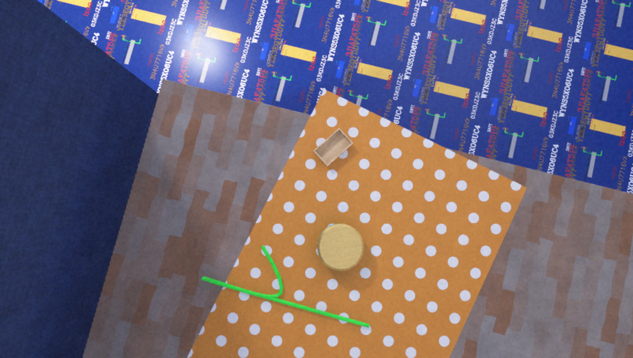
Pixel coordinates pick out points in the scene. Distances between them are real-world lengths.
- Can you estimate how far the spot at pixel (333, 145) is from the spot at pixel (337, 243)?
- ~19 centimetres
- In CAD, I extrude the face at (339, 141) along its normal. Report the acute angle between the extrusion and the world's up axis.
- ~0 degrees
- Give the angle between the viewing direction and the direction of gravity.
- ~5 degrees
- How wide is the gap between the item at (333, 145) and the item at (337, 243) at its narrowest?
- ~11 centimetres
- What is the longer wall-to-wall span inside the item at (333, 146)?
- ~6 centimetres
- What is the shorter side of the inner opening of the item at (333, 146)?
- ~4 centimetres
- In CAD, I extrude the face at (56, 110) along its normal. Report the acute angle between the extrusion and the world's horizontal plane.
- ~0 degrees
